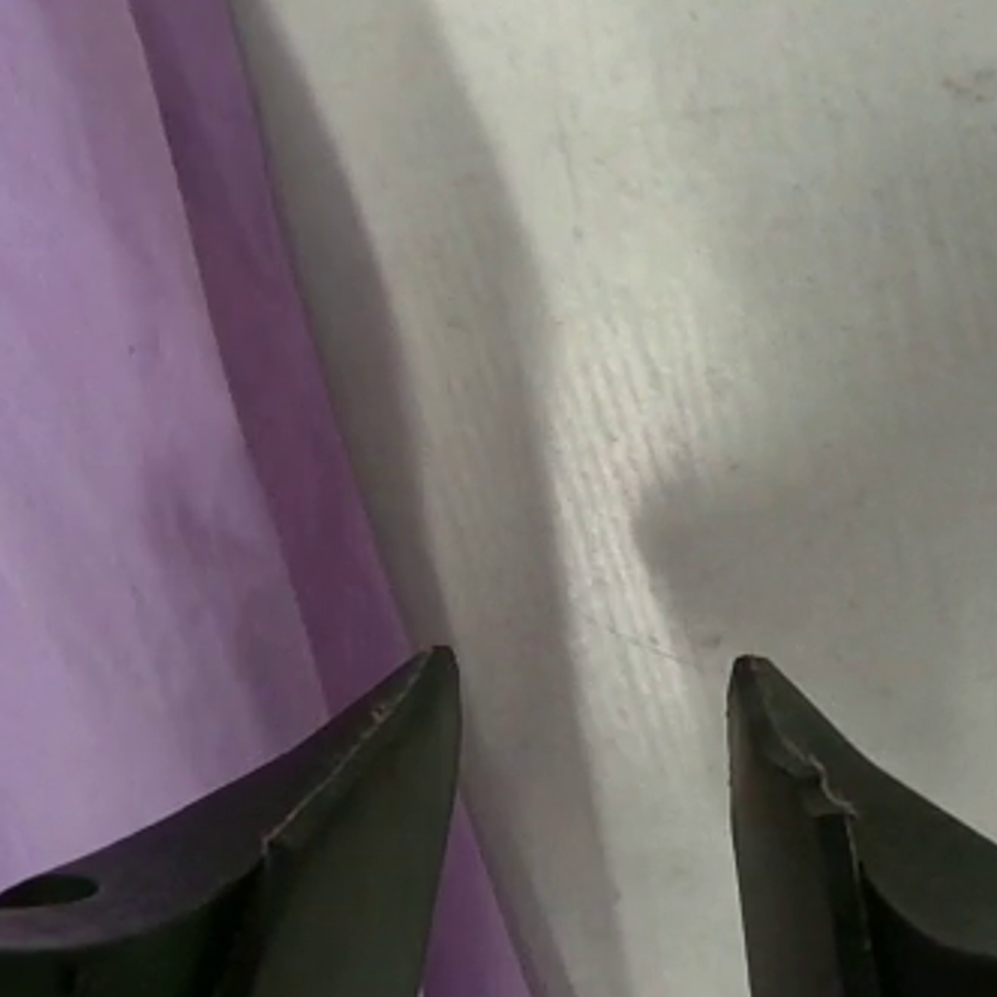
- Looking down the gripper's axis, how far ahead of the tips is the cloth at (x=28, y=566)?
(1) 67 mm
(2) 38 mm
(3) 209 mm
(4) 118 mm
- 2
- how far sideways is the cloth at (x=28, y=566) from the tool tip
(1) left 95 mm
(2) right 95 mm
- 1
